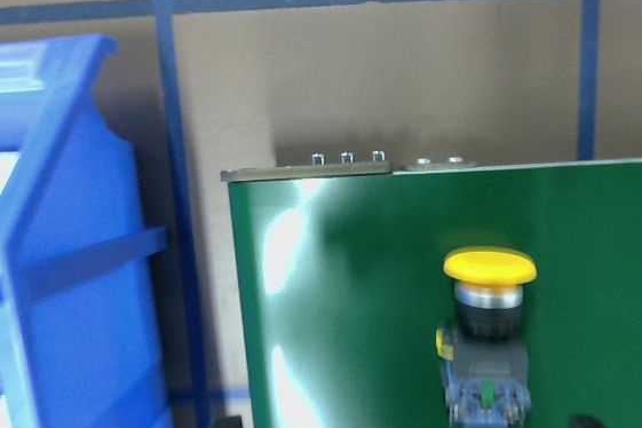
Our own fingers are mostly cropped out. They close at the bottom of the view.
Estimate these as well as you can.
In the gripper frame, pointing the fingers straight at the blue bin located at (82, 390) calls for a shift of 145mm to the left and 23mm down.
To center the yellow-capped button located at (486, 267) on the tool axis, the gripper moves 41mm to the right and 33mm up.
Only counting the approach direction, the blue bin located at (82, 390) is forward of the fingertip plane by 80mm.
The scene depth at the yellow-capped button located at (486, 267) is 246mm.
